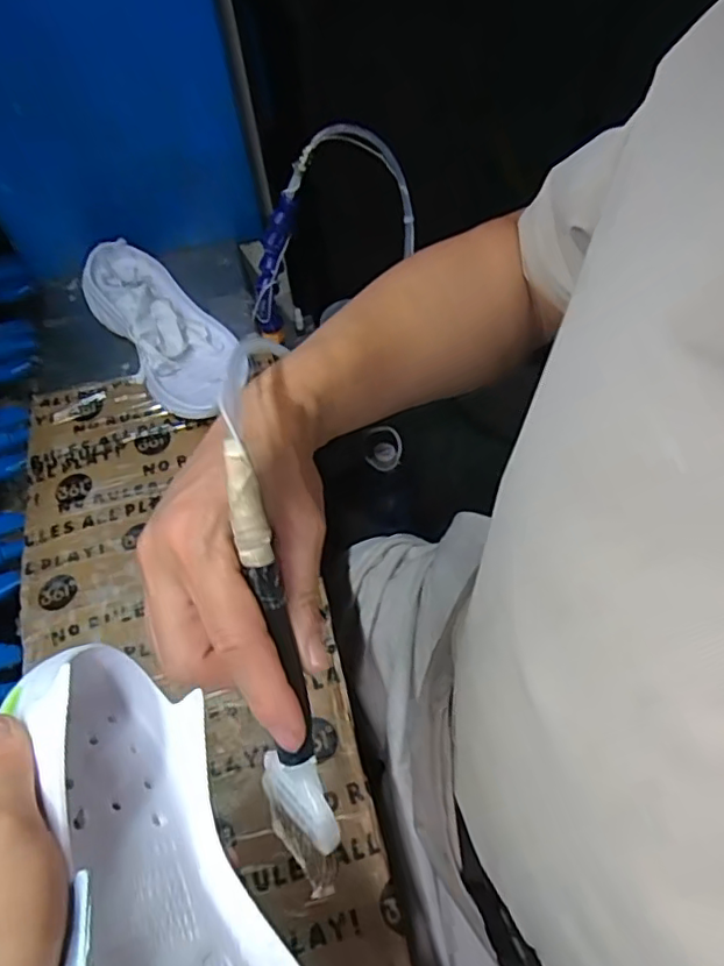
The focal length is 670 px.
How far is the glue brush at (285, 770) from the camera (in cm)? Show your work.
Edge pixels: (224, 448), (325, 897)
Physical span parallel to the image plane ~ 18.5 cm
Apparent span = sqrt((325 - 224)**2 + (897 - 448)**2) = 460 px
Depth = focal length * physical span / apparent span = 670 * 18.5 / 460 = 26.9 cm
